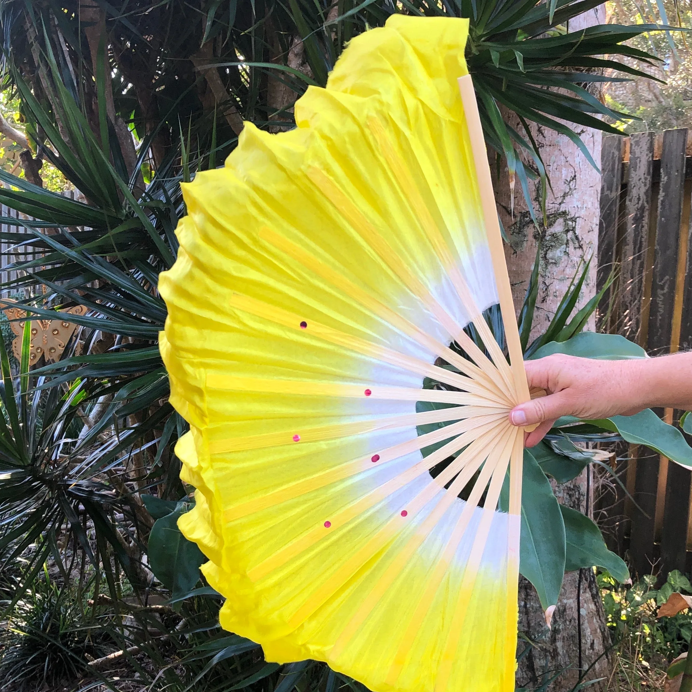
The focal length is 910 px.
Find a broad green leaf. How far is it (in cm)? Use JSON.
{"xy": [541, 534], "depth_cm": 130.1}
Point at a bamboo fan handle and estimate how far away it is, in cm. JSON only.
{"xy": [495, 236], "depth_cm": 101.0}
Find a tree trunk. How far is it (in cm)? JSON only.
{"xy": [559, 269], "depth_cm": 196.1}
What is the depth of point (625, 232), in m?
2.805
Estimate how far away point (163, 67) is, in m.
2.134
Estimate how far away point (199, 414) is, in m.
0.981
